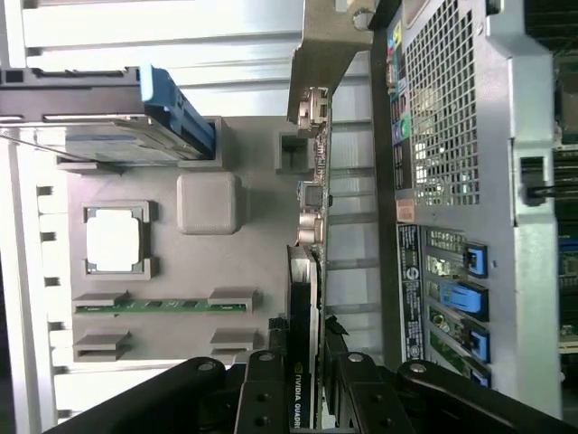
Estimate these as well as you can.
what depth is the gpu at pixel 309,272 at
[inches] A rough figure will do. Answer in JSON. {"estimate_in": 5}
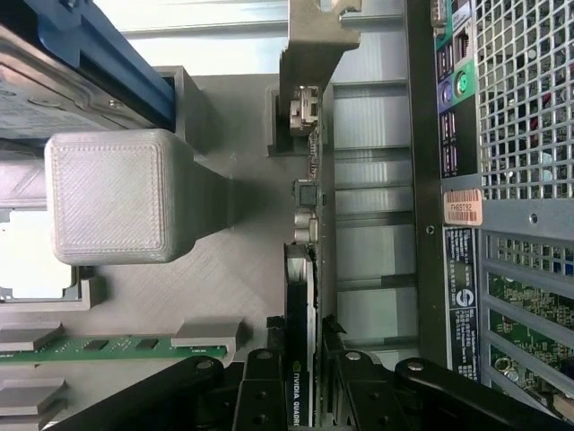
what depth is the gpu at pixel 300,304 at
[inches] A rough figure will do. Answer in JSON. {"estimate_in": 5}
